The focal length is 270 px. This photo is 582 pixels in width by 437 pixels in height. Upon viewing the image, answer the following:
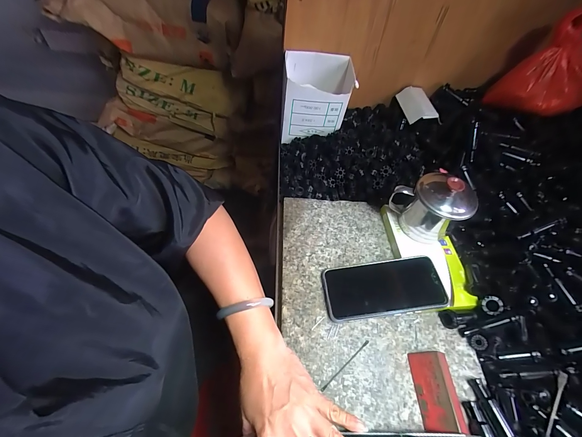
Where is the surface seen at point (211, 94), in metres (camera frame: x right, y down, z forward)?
(-0.302, -0.472, 1.015)

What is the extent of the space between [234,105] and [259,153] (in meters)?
0.265

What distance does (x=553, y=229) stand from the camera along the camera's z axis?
38.1 centimetres

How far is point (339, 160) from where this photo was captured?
0.489 m

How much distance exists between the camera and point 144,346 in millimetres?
260

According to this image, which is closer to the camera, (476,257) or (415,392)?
(415,392)

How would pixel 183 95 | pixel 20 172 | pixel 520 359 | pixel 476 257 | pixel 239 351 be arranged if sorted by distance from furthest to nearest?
pixel 183 95 → pixel 476 257 → pixel 520 359 → pixel 239 351 → pixel 20 172

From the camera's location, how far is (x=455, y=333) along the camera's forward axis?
366 millimetres

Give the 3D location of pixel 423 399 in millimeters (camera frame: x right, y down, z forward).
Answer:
(155, 213, 313)

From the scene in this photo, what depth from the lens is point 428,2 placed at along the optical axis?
15.68 inches

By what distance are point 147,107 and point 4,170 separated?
1.103m

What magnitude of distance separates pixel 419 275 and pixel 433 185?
0.136 m

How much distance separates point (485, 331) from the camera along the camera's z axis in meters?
0.352

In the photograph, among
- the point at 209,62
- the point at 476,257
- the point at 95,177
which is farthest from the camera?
the point at 209,62

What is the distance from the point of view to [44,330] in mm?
184

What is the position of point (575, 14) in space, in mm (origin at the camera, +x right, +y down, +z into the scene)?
(390, -279, 365)

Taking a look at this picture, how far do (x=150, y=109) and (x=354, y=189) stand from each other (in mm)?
1013

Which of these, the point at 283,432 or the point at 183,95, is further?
the point at 183,95

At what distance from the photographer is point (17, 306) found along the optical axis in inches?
6.65

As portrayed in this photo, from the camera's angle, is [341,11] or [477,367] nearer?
[477,367]

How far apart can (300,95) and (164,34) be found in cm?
64.0

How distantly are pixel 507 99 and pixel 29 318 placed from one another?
2.231 feet

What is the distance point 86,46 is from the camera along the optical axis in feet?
4.267
